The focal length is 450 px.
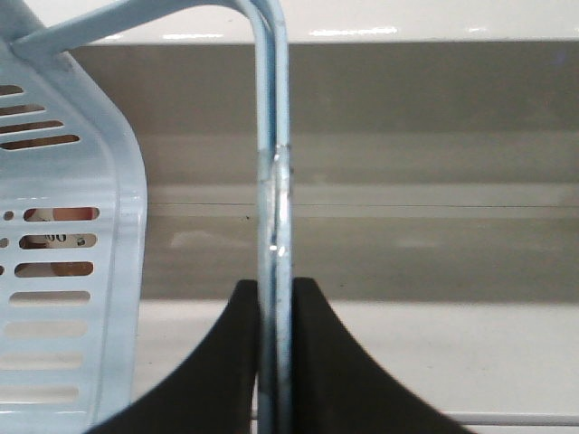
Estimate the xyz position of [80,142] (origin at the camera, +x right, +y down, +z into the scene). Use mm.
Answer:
(-112, -28, 253)

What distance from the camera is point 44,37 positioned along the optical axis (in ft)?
0.621

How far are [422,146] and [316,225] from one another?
6.02 inches

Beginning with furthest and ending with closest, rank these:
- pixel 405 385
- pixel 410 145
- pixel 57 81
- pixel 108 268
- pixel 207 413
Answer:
1. pixel 410 145
2. pixel 405 385
3. pixel 108 268
4. pixel 57 81
5. pixel 207 413

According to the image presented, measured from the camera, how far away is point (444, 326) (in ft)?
1.421

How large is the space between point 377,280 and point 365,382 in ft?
1.448

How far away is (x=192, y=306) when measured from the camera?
0.470m

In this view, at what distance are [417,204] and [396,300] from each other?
12.5 centimetres

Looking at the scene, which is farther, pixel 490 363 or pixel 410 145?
pixel 410 145

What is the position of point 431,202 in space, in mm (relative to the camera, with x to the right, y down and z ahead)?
(181, 13, 533)

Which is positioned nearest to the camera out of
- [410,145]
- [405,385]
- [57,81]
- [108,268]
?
[57,81]

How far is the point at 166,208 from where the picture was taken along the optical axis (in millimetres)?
550

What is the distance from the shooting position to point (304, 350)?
0.090 m

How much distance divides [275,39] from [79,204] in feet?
0.615

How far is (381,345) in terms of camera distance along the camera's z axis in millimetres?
413

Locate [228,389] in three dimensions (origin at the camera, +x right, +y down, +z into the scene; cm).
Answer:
(-0.8, 3.1, 7.0)

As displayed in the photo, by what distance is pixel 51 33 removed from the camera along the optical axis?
0.189m

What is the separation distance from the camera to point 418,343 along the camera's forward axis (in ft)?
1.356

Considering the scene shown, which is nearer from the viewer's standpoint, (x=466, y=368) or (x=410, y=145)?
(x=466, y=368)

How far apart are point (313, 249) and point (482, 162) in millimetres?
217

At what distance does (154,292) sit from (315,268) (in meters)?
0.184

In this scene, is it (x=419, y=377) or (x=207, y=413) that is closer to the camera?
(x=207, y=413)

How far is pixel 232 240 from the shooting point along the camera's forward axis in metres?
0.534
